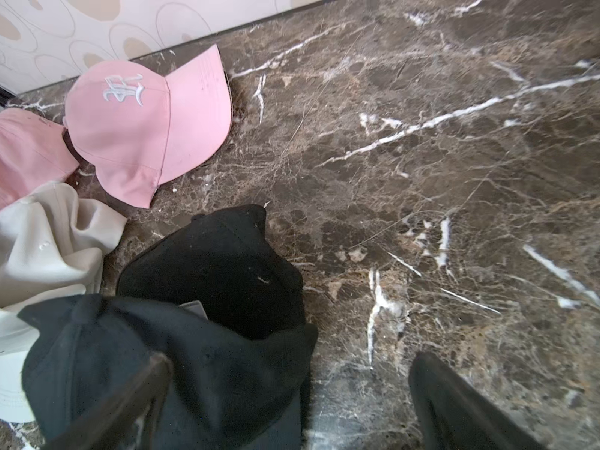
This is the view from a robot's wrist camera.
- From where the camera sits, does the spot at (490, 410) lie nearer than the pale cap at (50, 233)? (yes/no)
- Yes
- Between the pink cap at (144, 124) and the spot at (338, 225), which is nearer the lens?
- The spot at (338, 225)
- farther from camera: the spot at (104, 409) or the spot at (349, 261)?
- The spot at (349, 261)
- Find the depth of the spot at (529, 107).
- 0.224 meters
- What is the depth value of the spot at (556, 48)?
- 0.230 meters
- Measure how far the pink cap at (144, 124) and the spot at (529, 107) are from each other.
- 0.391 meters
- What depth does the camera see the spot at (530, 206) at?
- 0.204 meters
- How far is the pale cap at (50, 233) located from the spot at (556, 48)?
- 0.521 meters
